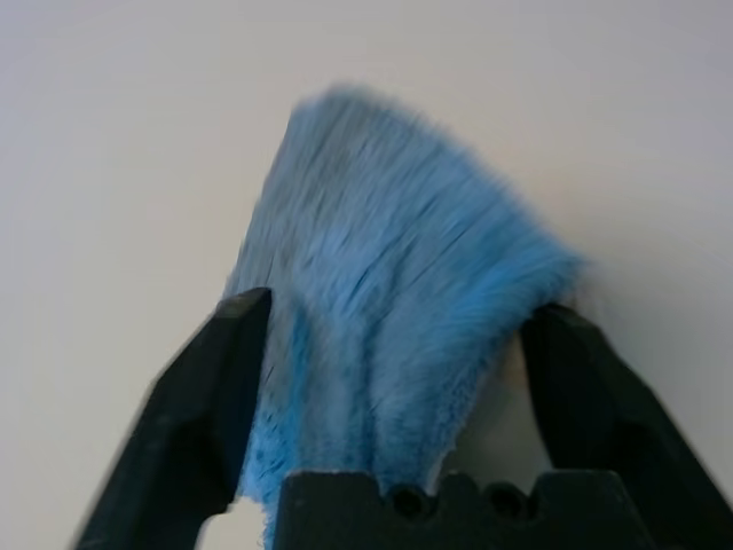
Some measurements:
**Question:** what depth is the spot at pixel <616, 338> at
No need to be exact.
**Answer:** Roughly 16 cm.

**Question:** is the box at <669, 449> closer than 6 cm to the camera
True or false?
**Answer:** The camera can't see the box from here.

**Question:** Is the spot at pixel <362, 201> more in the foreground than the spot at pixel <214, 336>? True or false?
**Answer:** False.

